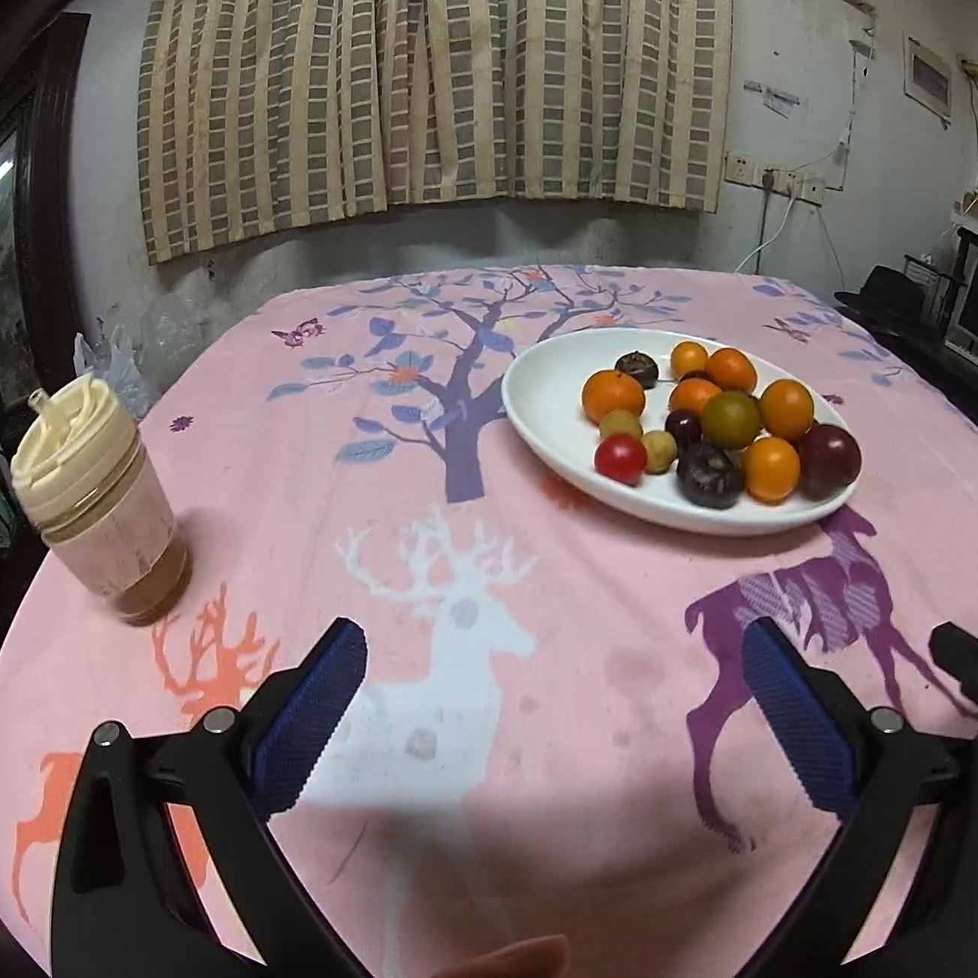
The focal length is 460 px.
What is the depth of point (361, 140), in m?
0.655
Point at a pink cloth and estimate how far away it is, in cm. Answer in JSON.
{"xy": [514, 776], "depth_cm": 15.1}
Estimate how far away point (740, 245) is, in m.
1.068
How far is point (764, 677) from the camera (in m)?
0.096
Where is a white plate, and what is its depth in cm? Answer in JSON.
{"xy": [544, 381], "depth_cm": 34.4}
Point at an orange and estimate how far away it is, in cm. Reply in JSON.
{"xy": [606, 392], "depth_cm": 30.4}
